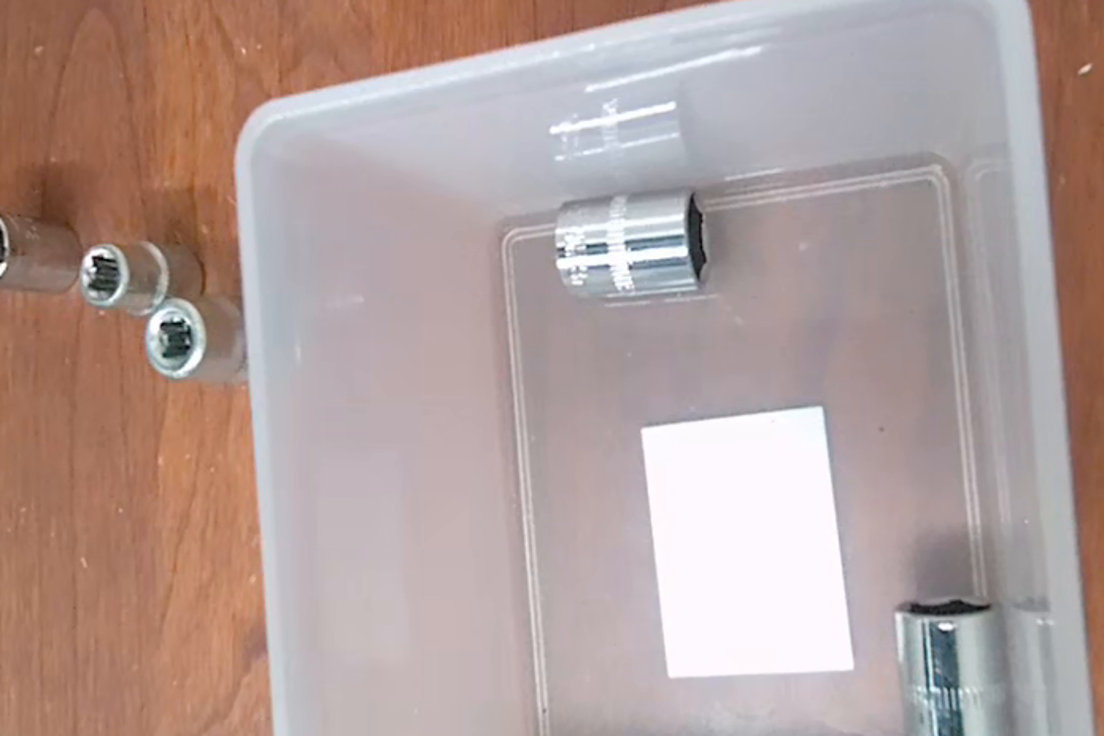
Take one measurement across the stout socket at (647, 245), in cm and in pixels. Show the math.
Physical size ≈ 2.8 cm
Endpoints: (557, 252), (702, 241)
Size in pixels = √((702 − 557)² + (252 − 241)²) = 145 px
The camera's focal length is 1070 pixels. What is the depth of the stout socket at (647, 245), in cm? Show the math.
Depth = focal length × physical size ÷ size in pixels = 1070 × 2.8 ÷ 145 = 20.7 cm
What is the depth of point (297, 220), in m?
0.160
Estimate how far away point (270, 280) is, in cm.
15.6
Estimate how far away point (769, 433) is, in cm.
20.2
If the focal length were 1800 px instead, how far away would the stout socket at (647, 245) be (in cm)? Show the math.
Depth = focal length × physical size ÷ size in pixels = 1800 × 2.8 ÷ 145 = 34.8 cm
